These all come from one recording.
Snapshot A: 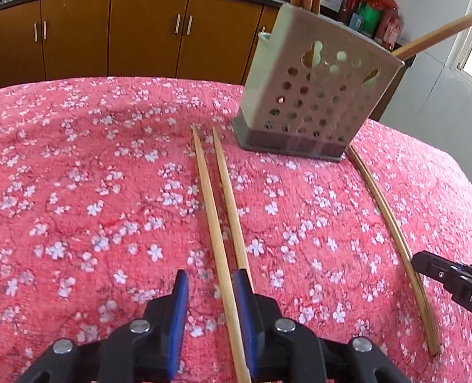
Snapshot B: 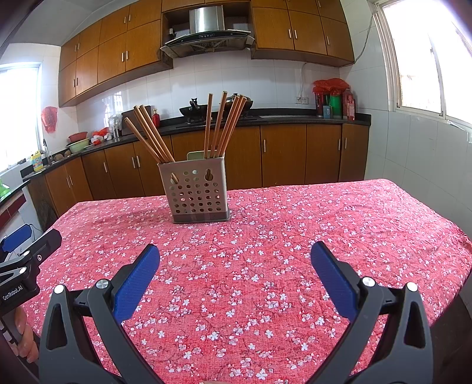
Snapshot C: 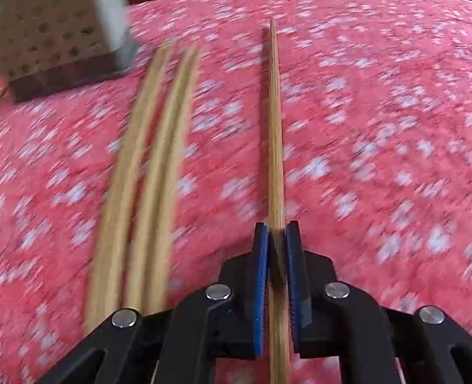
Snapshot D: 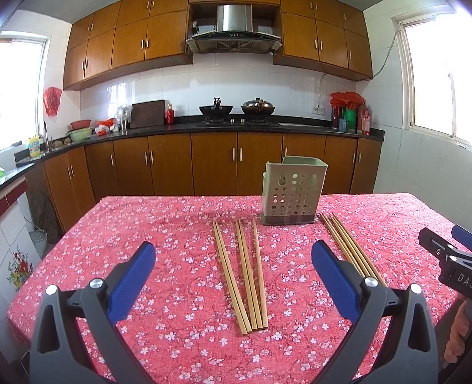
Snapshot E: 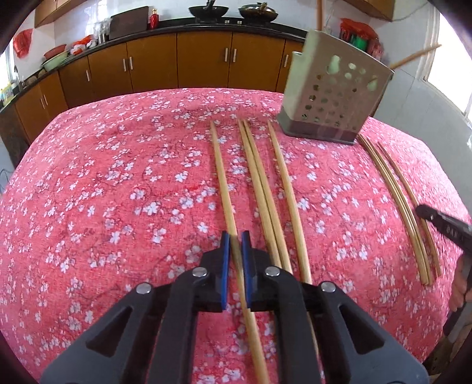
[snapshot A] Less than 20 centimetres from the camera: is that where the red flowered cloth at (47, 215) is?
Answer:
Yes.
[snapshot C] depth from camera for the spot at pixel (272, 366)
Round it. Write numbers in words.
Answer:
Ten centimetres.
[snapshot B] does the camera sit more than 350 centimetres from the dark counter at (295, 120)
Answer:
No.
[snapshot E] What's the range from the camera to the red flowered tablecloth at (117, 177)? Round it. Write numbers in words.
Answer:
Fifteen centimetres.
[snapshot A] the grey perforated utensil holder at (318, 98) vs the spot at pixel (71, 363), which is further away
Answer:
The grey perforated utensil holder at (318, 98).
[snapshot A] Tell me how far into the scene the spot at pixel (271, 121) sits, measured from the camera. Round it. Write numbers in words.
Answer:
Twenty-three centimetres.
